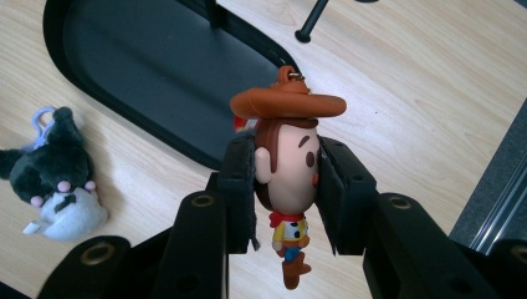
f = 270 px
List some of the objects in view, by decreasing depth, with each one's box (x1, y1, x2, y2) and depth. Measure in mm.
black tray: [44, 0, 298, 169]; 308 mm
black plush keychain: [0, 107, 108, 240]; 261 mm
black metal stand: [39, 136, 527, 299]; 67 mm

